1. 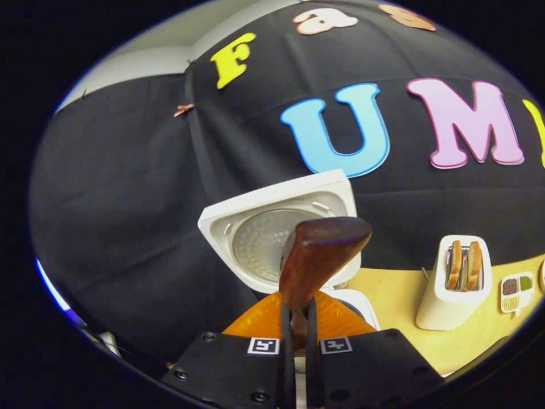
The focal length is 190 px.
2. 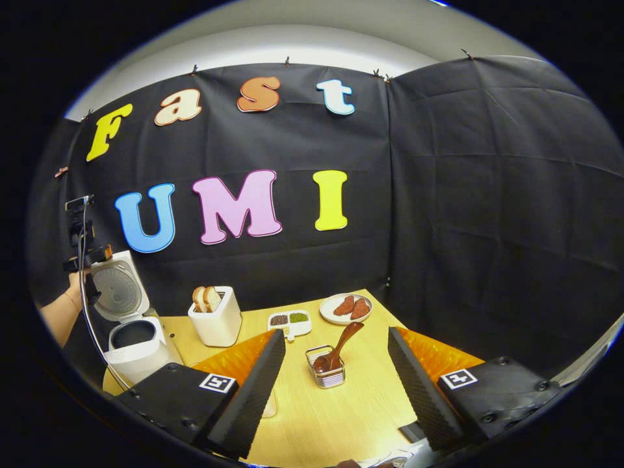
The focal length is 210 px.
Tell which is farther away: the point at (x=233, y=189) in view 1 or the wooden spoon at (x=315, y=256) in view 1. The point at (x=233, y=189) in view 1.
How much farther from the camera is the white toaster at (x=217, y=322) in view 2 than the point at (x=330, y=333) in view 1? 46.5 centimetres.
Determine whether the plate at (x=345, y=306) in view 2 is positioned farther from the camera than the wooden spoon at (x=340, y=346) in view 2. Yep.
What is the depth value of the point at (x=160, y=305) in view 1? About 64.4 centimetres.
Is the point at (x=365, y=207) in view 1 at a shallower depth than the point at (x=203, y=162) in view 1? Yep.
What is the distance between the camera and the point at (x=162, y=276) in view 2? About 77.0 centimetres.
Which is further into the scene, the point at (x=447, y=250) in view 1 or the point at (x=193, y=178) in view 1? The point at (x=193, y=178) in view 1.
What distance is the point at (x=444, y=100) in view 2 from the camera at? About 63.9 centimetres.
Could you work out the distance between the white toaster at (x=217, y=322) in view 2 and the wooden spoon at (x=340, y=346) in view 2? About 38.1 centimetres.
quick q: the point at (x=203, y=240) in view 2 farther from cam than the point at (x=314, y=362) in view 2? Yep.
